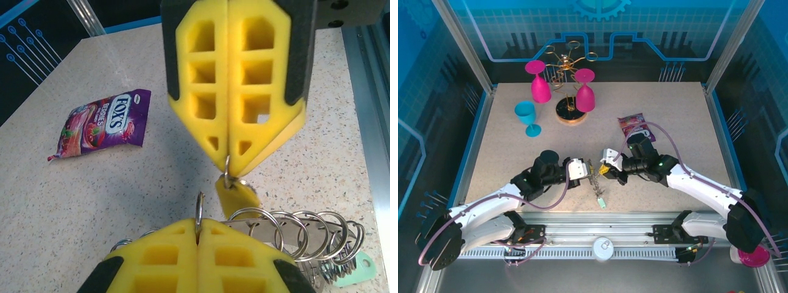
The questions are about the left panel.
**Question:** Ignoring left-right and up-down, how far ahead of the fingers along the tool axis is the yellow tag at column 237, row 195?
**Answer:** 2.0 centimeters.

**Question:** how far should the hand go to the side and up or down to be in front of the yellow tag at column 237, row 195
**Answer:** Right: 1.8 centimeters / up: 0.3 centimeters.

